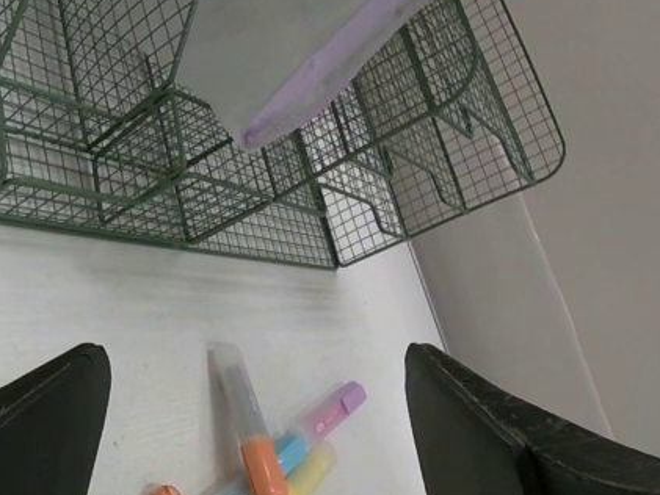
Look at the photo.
**How far do you reckon the pouch at (306, 13) is from the spot at (494, 306)? Give it in cm. Number only.**
60.1

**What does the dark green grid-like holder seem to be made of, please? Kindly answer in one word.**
Metal

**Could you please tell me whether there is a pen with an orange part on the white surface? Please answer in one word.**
Yes

**Which one's nearer, the organizer at (88, 169) or the spot at (433, 218)?**
organizer at (88, 169)

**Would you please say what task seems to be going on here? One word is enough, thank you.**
Tidying

**Distance to the spot at (494, 306) exceeds distance to the pouch at (306, 13) by how much? Give it in cm. Number only.**
50.4

